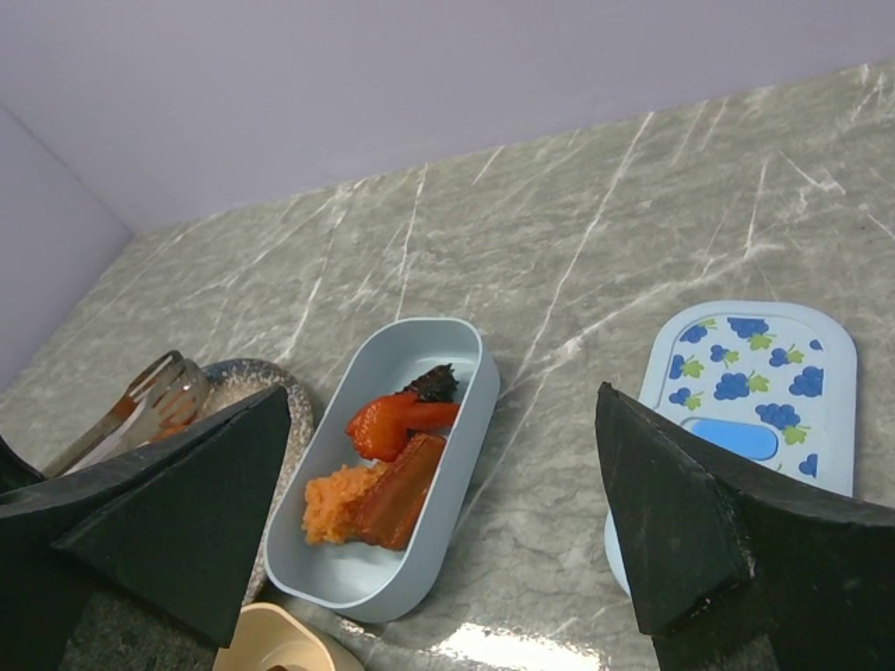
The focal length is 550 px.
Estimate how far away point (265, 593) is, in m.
0.339
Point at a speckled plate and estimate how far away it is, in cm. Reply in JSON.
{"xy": [238, 378], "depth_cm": 47.9}
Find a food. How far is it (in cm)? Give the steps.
Location: (333, 496)
Opposite edges: (313, 543), (351, 468)
Span in pixels = √((351 − 313)² + (543 − 468)²) = 84 px
True span ≈ 4.8 cm
Distance from the camera = focal length × true span / span in pixels = 550 × 4.8 / 84 = 31.4 cm
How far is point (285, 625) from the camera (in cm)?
29.3
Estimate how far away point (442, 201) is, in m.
0.553
